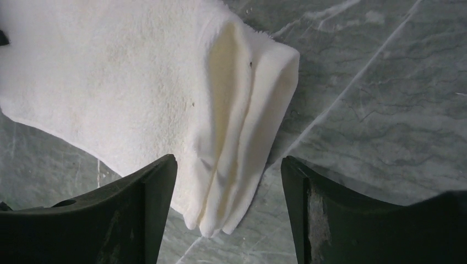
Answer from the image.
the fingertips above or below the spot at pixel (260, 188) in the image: above
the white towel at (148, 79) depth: 16.3 centimetres
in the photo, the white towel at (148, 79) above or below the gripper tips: above
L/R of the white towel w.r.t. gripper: left
